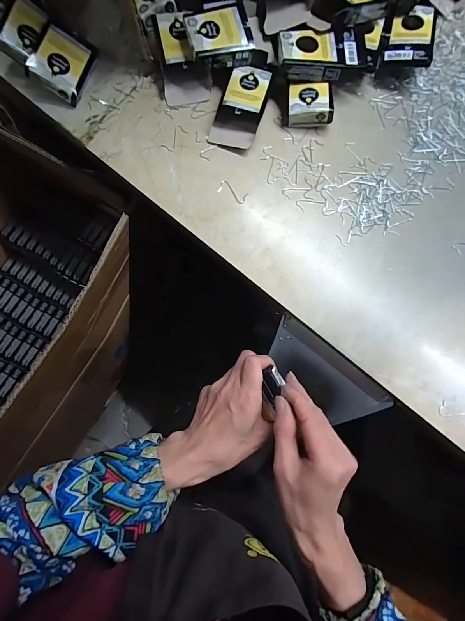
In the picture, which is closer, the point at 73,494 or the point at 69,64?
the point at 73,494

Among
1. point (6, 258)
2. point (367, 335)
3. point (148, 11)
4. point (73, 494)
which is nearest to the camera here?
point (73, 494)

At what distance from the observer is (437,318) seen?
1.116 ft

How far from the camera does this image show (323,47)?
35.1 cm

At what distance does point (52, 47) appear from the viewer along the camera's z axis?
0.352m

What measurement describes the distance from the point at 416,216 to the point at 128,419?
975mm

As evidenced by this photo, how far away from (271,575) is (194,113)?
47.2 centimetres

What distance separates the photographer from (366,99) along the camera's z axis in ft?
1.282

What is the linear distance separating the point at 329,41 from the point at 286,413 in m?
0.409

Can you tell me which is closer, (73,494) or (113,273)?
(73,494)

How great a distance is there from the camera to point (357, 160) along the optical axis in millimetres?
373

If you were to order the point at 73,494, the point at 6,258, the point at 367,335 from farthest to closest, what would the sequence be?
the point at 6,258 → the point at 367,335 → the point at 73,494

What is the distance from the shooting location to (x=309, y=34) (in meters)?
0.356

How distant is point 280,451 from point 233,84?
0.402 m

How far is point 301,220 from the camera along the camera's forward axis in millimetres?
357

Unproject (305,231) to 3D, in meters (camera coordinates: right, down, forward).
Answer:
(0.084, -0.089, 0.354)

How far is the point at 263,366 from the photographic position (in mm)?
307

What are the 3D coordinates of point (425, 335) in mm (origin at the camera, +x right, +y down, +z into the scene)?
(211, 27, 338)

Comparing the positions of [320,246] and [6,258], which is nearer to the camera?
[320,246]

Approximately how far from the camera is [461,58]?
40.2cm

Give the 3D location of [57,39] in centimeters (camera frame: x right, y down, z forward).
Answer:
(-19.9, -30.9, 35.4)

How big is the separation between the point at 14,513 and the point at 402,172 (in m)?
0.530

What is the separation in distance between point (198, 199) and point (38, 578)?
388mm
